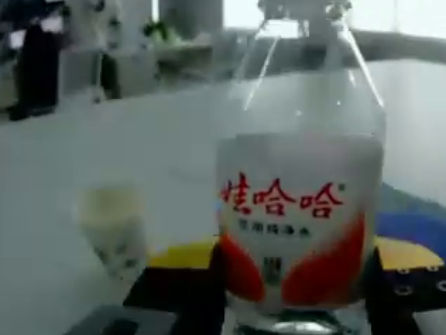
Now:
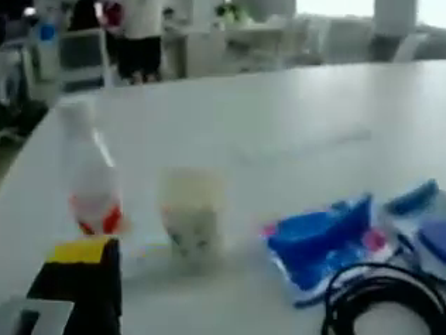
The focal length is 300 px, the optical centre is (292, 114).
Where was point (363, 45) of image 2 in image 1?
[293, 55]
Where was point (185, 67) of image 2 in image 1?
[117, 89]
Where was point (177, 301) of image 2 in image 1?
hidden
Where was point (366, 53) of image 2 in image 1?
[296, 61]
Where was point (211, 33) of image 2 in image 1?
[139, 54]
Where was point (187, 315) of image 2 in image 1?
out of view
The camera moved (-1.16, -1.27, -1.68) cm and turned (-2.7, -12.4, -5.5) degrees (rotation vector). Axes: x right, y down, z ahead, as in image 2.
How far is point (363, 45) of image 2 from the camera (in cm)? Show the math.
In image 1: (293, 55)
Lens distortion: small
Corrected for the turn = (293, 55) rotated by (2.7, 12.4, 5.5) degrees = (366, 42)
Disparity in x = 366 − 363 = 3 px, too small to triangulate
Depth ≈ 256.5 cm
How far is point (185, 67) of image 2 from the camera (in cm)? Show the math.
In image 1: (117, 89)
Lens distortion: too large to triangulate
Depth ≈ 294.2 cm
